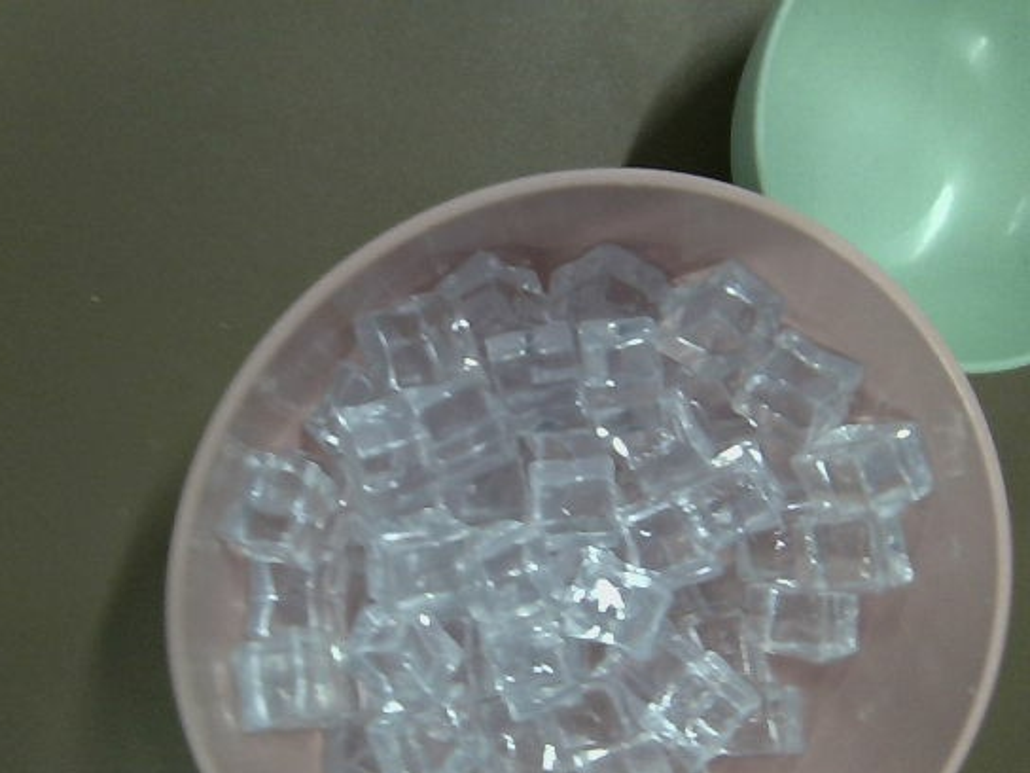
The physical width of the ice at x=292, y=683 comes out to 0.03 m.
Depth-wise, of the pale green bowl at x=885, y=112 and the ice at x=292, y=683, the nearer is the ice.
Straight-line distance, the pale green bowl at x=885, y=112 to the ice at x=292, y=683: 0.26 m.
